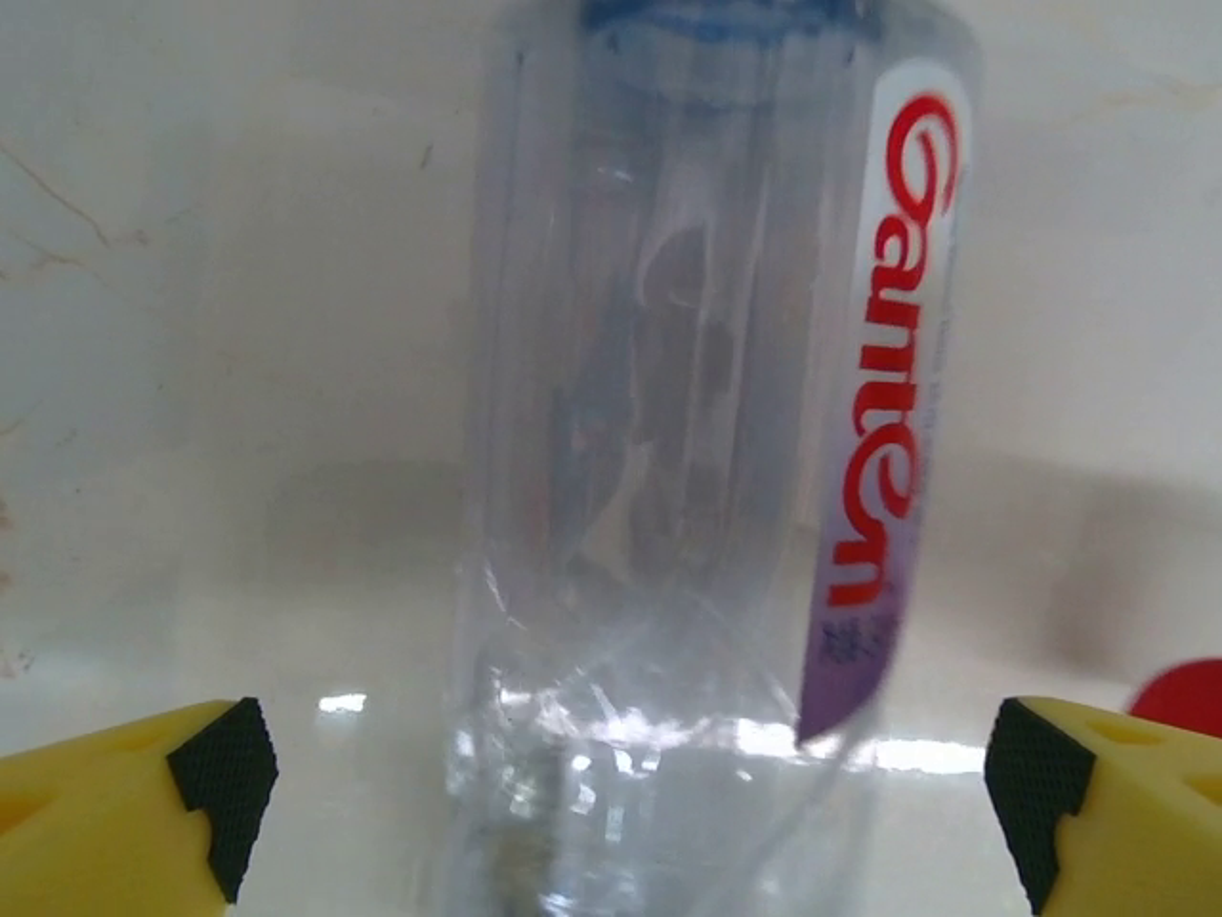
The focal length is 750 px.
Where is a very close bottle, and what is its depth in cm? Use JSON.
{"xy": [722, 180], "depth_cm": 11.4}
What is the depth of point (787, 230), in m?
0.116
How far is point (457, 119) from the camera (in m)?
0.110
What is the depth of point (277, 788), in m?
0.122
